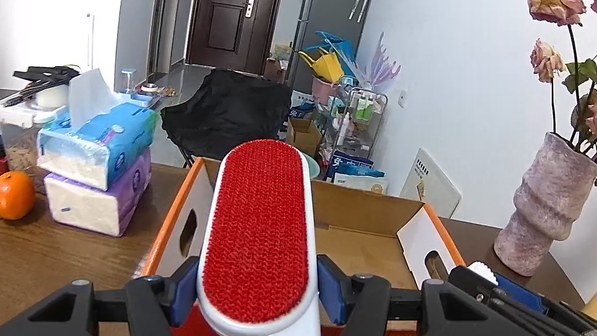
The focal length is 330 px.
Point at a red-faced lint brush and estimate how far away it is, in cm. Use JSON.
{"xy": [259, 236], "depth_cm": 14.2}
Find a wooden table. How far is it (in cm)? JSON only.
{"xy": [0, 262], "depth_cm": 27.2}
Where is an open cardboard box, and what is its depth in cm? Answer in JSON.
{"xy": [365, 236], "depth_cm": 45.1}
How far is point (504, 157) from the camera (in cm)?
81.9
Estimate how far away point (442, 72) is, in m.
1.25
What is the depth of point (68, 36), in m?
2.17
